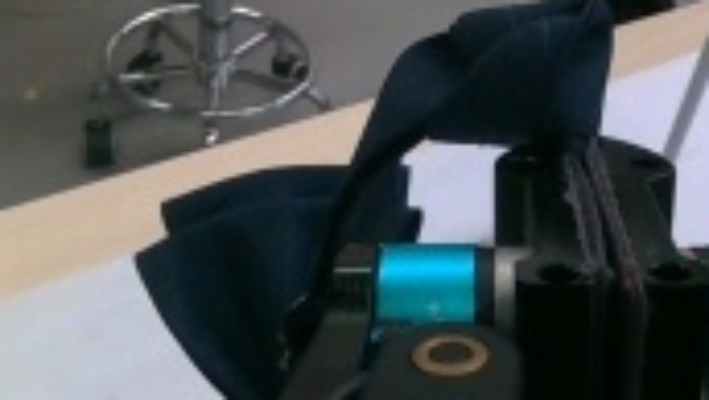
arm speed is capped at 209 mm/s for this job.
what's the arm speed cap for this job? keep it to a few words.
209 mm/s
Okay, point (673,270) versus the dark blue cloth at (509,80): which one's closer to the camera?
point (673,270)
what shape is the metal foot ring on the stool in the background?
it's a round ring.
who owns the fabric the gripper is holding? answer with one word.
unknown
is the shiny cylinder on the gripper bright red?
no, the shiny cylinder is a bright turquoise blue.
Depth-wise, which is further back, point (340,150) or point (84,138)?
point (84,138)
